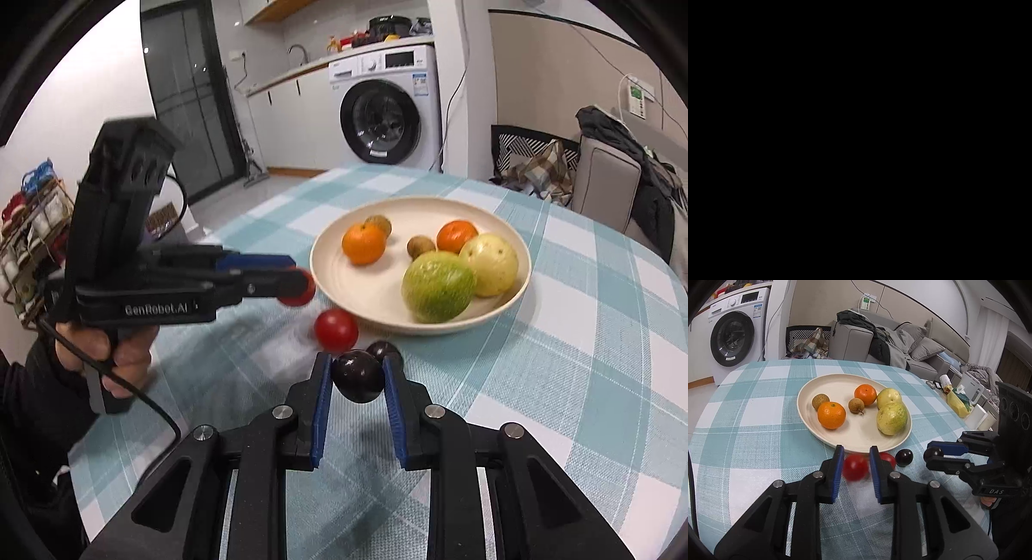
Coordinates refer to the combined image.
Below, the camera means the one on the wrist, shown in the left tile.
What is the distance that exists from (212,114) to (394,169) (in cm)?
220.4

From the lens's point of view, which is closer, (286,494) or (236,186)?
(286,494)

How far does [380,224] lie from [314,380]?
0.192 meters

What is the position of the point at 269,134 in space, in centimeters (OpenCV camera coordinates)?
(-73.8, -139.0, 184.3)

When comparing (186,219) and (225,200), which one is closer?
(186,219)

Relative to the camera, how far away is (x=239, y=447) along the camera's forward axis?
0.068m

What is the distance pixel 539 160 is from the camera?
1.004 meters

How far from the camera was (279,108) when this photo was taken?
1562mm

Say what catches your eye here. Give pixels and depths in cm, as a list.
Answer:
- dark plum [357,375]: 11.0 cm

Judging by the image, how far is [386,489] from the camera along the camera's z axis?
0.372ft

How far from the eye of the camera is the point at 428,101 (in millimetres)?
870

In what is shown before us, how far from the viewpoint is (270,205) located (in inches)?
16.34

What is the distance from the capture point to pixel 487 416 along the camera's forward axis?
133 millimetres

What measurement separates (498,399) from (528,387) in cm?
2.5

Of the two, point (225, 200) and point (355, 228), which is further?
point (225, 200)

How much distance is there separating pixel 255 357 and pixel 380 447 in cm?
11.7

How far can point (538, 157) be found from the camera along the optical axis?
39.67 inches

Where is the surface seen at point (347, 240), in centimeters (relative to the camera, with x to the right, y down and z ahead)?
(-0.8, -5.2, 23.2)
